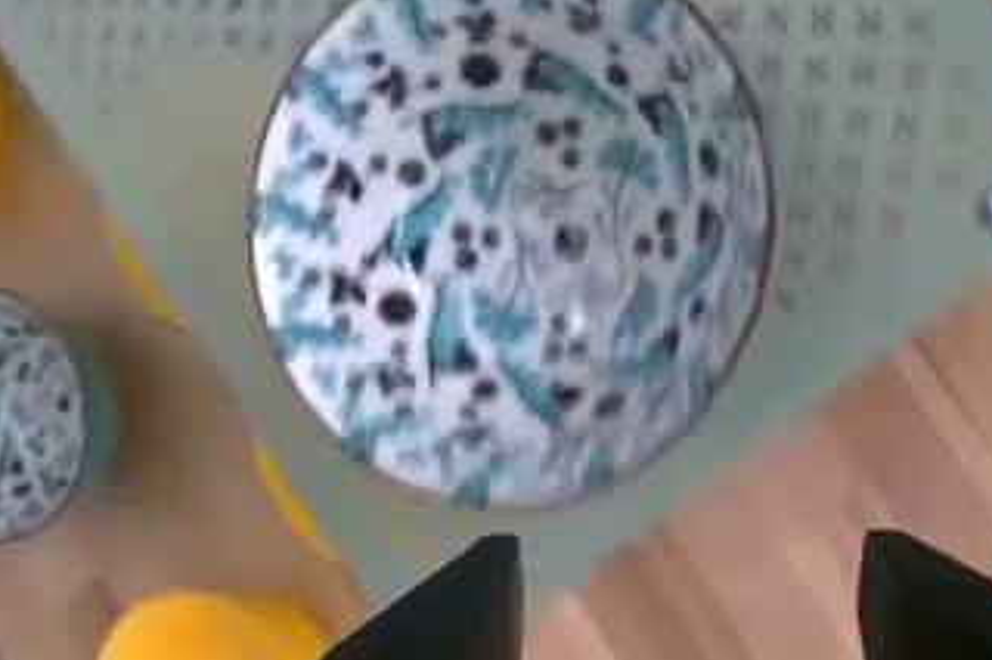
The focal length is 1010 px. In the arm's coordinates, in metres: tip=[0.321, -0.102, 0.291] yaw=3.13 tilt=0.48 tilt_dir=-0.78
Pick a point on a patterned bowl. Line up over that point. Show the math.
Patterned bowl: at (516, 218)
Where the gripper would land: (914, 431)
Error right in the picture ≈ -0.084 m
Error up in the picture ≈ 0.060 m
Picture right, in the arm's axes = (cos(yaw), sin(yaw)) = (cos(3.13), sin(3.13)) = (-1.000, 0.012)
Picture up, in the arm's axes = (-sin(yaw), cos(yaw)) = (-0.012, -1.000)
Move = error right * picture right + error up * picture up = -0.084 * (-1.000, 0.012) + 0.060 * (-0.012, -1.000) = (0.083, -0.061) m
Target = tip + move = (0.321, -0.102) + (0.083, -0.061) = (0.404, -0.163) m
Distance to move = sqrt(0.083^2 + (-0.061)^2) = 0.103 m
Lined up before moving (within 0.02 m)? 0.103 >= 0.02, so no
